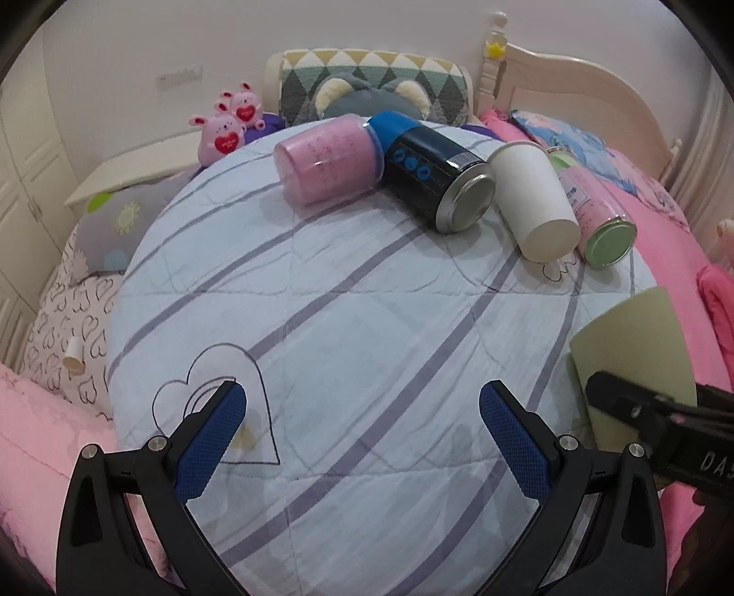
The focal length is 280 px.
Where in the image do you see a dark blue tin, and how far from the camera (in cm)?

<436, 174>, 17.0 centimetres

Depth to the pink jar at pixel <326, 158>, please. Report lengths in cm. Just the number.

18.2

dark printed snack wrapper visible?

No.

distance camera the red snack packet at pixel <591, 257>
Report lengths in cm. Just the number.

Red snack packet not visible.

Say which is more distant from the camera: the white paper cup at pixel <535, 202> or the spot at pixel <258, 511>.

white paper cup at pixel <535, 202>

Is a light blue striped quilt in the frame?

Yes.

